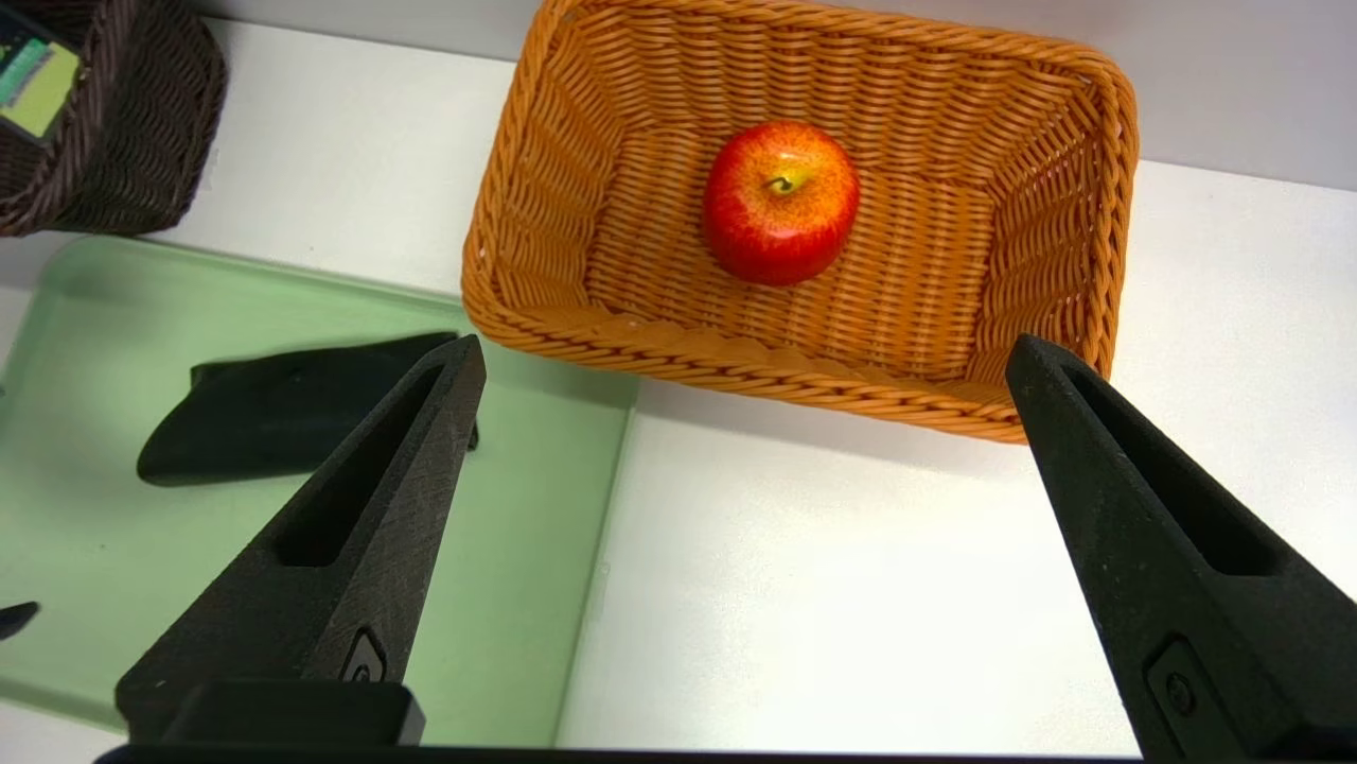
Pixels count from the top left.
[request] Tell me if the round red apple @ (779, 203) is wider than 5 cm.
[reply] yes
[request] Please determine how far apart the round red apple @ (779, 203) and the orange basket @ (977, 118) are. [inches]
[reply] 4.9 in
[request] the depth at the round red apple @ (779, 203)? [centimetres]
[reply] 32.5 cm
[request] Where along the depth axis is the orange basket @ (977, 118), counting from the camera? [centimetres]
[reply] 35.6 cm
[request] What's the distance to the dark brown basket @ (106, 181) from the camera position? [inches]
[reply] 14.5 in
